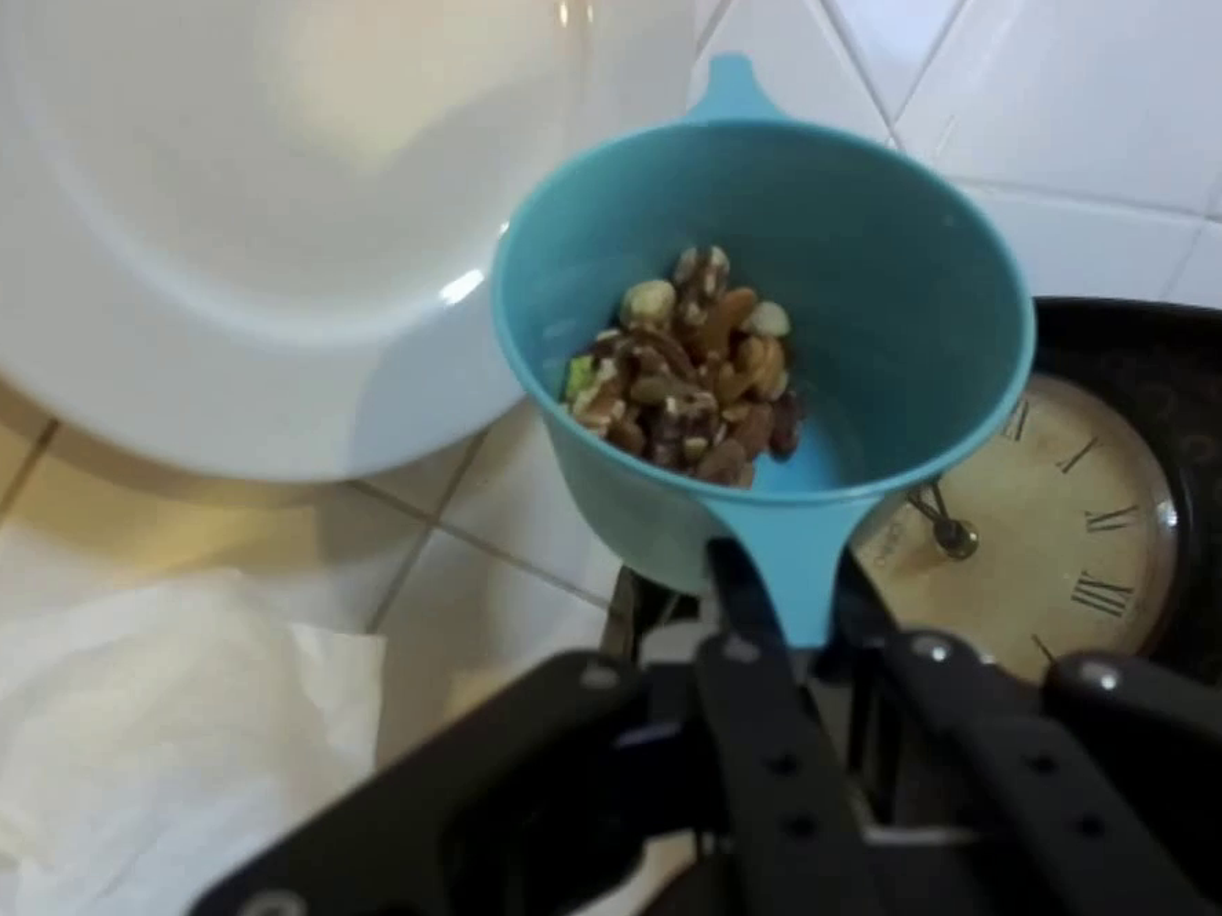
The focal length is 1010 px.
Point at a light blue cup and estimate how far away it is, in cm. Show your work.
Pixel: (901, 269)
Edge pixels: (590, 526), (894, 152)
Span in the image = √((894 − 590)² + (526 − 152)²) = 482 px
Real span ≈ 9.4 cm
Depth = focal length × real span ÷ span in the image = 1010 × 9.4 ÷ 482 = 19.7 cm
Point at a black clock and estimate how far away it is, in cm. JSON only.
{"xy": [1039, 546], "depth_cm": 30.8}
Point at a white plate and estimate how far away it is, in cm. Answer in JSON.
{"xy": [267, 394], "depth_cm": 24.8}
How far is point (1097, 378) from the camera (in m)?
0.316
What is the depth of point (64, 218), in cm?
20.8
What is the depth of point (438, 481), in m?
0.320
